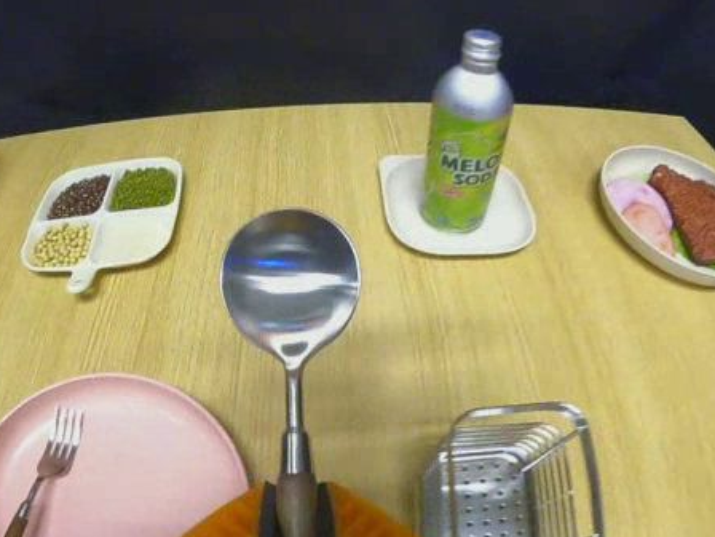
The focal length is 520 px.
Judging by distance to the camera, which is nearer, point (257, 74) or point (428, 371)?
point (428, 371)

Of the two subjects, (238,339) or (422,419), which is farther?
(238,339)

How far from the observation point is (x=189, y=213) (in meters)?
0.491

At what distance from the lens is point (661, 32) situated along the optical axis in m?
0.598

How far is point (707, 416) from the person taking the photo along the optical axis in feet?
1.090

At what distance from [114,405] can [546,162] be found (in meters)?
0.506

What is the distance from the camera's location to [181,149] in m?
0.572

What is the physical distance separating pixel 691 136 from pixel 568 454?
56.8cm

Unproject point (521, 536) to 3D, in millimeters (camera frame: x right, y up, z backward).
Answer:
(109, -191, -279)

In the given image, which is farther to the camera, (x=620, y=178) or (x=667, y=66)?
(x=667, y=66)

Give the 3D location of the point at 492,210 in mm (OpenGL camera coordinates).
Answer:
(130, 63, -486)

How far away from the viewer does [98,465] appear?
0.996 feet

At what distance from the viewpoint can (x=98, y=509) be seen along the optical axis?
28.4 cm

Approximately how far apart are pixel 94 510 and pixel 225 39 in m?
0.653

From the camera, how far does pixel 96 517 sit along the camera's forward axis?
27.9 cm

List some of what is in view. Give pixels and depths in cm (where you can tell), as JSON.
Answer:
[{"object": "table", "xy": [699, 384], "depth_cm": 35.3}, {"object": "spoon", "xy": [291, 294], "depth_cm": 15.5}, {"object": "pink plate", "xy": [133, 464], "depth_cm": 30.8}, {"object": "wire cutlery holder", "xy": [516, 486]}, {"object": "fork", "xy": [29, 513], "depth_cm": 27.0}, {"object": "small white coaster", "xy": [404, 210], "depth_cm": 48.9}]

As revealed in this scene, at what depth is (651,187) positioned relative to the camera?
0.494 meters

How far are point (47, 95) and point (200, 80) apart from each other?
27.6 centimetres
